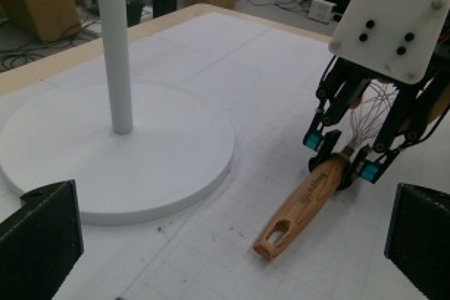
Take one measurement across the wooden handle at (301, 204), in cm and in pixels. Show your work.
Physical size ≈ 2.2 cm
Edges: (290, 195), (313, 215)
Size in the image = √((313 - 290)² + (215 - 195)²) = 30 px
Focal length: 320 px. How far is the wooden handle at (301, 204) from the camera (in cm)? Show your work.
Depth = focal length · physical size / size in the image = 320 · 2.2 / 30 = 23.5 cm
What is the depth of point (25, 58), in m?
1.821
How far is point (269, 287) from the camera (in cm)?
20.4
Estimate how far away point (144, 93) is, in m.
0.352
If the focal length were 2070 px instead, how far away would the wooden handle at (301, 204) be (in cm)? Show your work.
Depth = focal length · physical size / size in the image = 2070 · 2.2 / 30 = 151.8 cm
